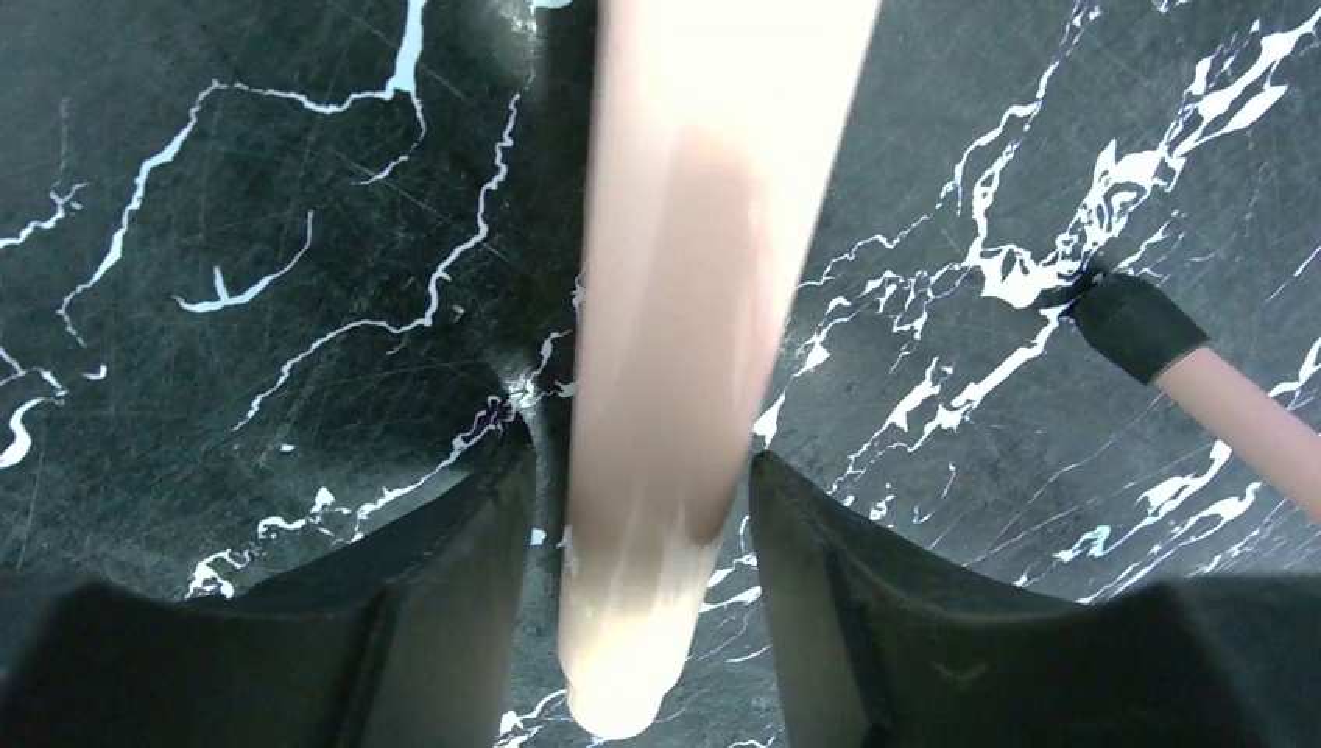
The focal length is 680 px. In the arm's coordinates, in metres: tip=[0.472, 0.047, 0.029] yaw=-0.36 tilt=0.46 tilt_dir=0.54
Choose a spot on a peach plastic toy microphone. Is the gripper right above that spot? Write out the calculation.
Peach plastic toy microphone: at (726, 74)
Spot straight below the gripper: (637, 460)
Offset right in the picture ≈ 0.006 m
Offset up in the picture ≈ 0.080 m
Picture right, in the arm's axes = (cos(yaw), sin(yaw)) = (cos(-0.36), sin(-0.36)) = (0.936, -0.352)
Picture up, in the arm's axes = (-sin(yaw), cos(yaw)) = (0.352, 0.936)
Move = offset right * picture right + offset up * picture up = 0.006 * (0.936, -0.352) + 0.080 * (0.352, 0.936) = (0.034, 0.073) m
New position = tip + move = (0.472, 0.047) + (0.034, 0.073) = (0.506, 0.120) m
Distance to move = sqrt(0.034^2 + 0.073^2) = 0.081 m
Lined up (within 0.02 m)? 0.081 >= 0.02, so no
